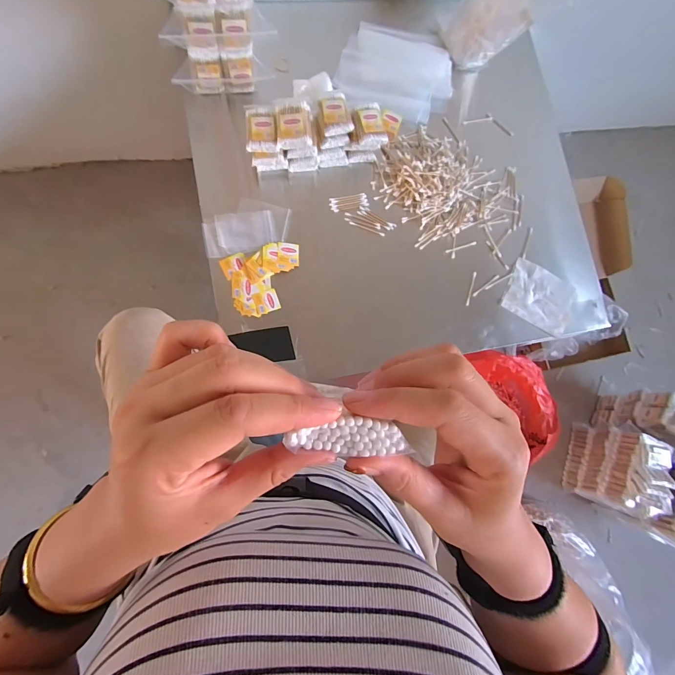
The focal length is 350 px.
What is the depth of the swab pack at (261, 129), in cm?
62.2
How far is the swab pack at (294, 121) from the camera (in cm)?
62.1
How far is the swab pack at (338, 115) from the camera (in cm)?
64.6
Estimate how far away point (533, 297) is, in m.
0.703
